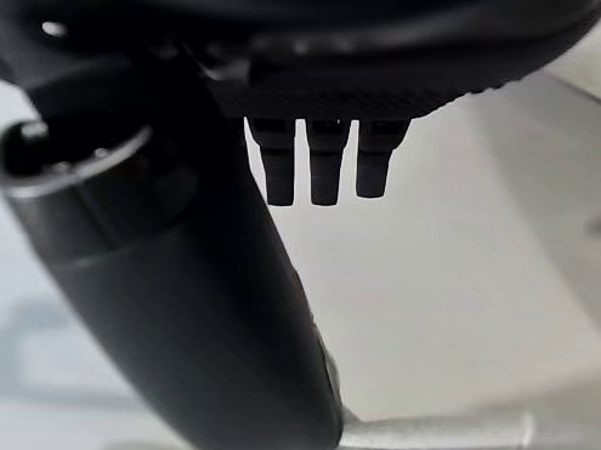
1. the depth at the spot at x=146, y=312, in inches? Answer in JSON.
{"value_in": 3}
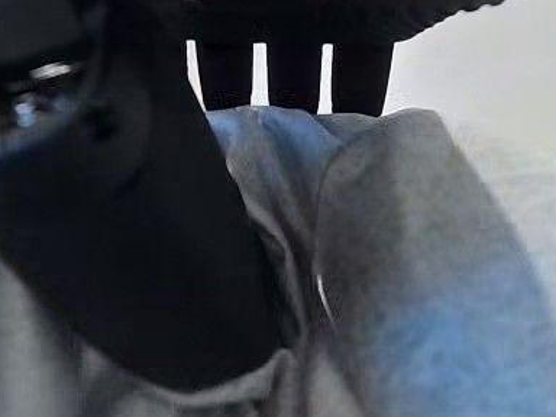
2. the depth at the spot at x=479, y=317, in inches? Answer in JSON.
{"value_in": 3}
